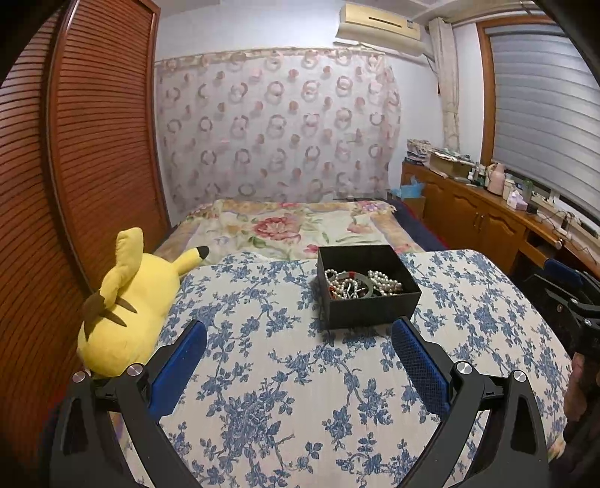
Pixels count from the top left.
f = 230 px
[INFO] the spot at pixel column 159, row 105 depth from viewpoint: 1536mm
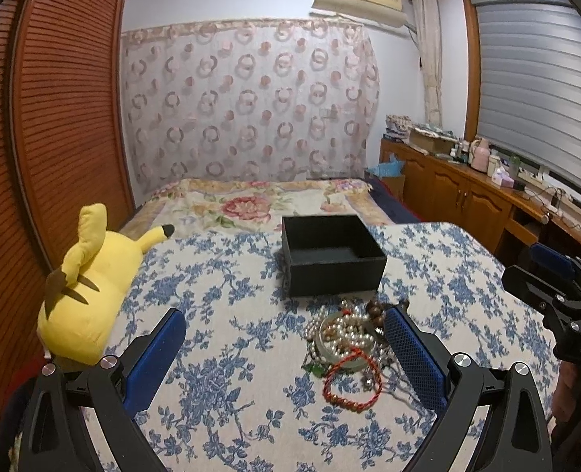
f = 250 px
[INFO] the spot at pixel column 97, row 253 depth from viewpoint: 490mm
